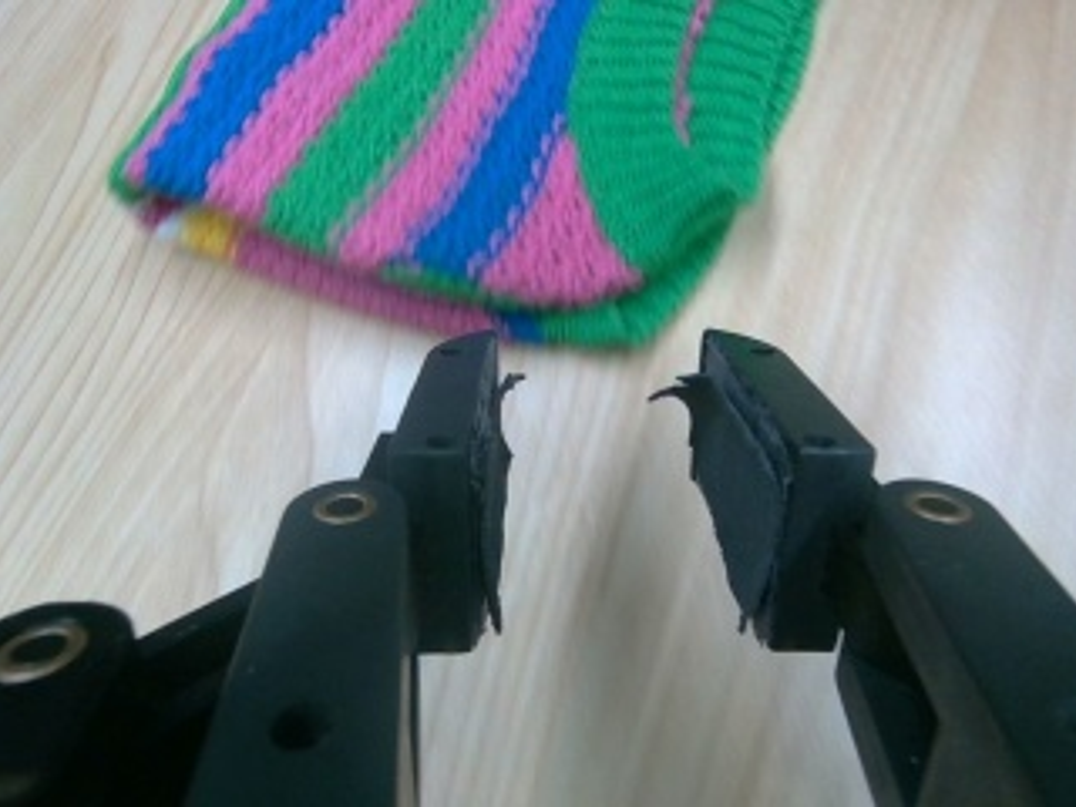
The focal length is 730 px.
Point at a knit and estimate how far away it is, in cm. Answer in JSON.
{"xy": [479, 139], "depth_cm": 16.2}
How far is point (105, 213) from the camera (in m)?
0.186
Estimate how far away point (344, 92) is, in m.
0.170
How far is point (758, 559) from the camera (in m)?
0.084
